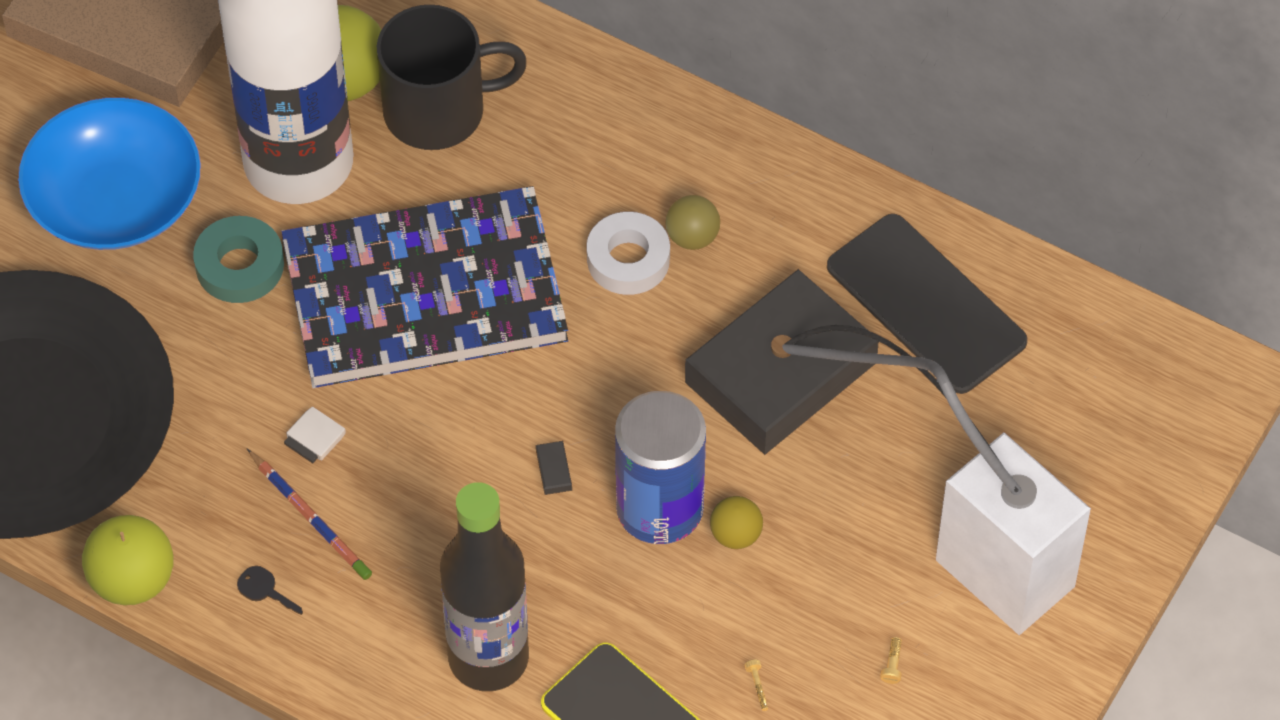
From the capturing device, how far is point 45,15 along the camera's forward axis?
3.168 meters

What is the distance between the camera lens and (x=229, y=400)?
3015 millimetres

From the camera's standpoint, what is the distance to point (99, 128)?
10.263ft

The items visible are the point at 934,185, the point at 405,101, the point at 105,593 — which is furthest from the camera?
the point at 934,185

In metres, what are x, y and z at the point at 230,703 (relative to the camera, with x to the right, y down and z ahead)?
(-0.379, 0.318, 3.643)

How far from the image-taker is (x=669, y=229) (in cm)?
306.6

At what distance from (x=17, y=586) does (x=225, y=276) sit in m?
0.759

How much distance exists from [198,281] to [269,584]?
278 millimetres

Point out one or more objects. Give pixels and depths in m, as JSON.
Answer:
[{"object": "mug", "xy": [436, 76], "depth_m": 3.169}, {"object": "ball", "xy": [736, 522], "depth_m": 2.917}]

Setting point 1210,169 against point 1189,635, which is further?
point 1189,635

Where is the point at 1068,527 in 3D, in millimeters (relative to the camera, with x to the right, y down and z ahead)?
(307, 120, 2819)

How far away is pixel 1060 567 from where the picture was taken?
9.416ft

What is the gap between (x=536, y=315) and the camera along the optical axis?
119.52 inches

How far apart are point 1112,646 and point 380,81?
0.730m

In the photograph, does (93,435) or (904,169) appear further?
(904,169)

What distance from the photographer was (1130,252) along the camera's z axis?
3462mm

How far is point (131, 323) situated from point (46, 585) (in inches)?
8.74

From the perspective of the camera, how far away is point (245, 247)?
10.122 ft
